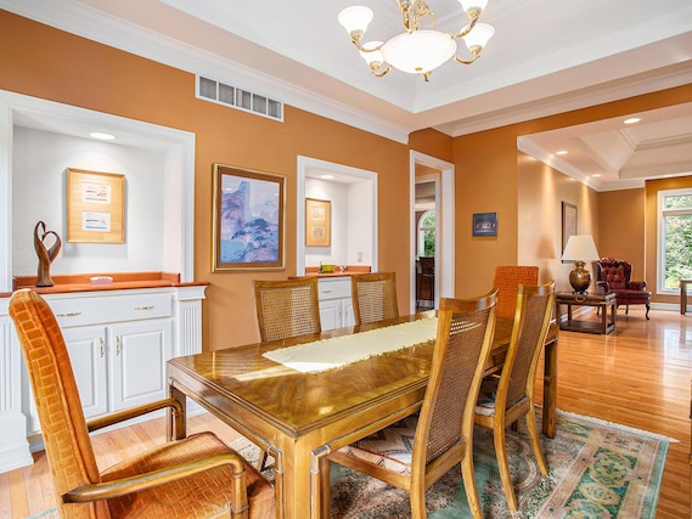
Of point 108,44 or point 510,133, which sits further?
point 510,133

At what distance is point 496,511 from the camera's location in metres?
1.77

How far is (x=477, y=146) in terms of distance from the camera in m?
5.36

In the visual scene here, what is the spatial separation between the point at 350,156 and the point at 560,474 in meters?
3.35

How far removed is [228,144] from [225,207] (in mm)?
531

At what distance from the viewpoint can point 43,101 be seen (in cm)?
239

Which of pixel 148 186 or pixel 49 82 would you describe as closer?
pixel 49 82

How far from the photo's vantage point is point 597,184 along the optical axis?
826 cm

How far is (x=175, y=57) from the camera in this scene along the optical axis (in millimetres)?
2890

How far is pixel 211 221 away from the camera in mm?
3133

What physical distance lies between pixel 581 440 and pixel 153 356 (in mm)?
2968

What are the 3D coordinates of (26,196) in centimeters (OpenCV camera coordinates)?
(-219, -43, 269)

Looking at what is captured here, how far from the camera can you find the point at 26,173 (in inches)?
106

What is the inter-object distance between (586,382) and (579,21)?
10.0ft

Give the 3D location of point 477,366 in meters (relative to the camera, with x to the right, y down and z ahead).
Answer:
(0.52, 0.43, 1.52)

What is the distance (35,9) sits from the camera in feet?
7.70

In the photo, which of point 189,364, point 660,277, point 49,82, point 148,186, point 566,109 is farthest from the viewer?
point 660,277

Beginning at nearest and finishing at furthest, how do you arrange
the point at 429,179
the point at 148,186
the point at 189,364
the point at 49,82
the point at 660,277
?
the point at 189,364 < the point at 49,82 < the point at 148,186 < the point at 429,179 < the point at 660,277

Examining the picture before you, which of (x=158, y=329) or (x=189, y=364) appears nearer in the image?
(x=189, y=364)

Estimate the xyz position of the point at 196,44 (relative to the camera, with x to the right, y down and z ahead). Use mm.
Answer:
(-1086, -1567, 2830)

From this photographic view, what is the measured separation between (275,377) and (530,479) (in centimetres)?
154

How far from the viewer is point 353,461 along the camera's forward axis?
151 cm

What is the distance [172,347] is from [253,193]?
1.40 meters
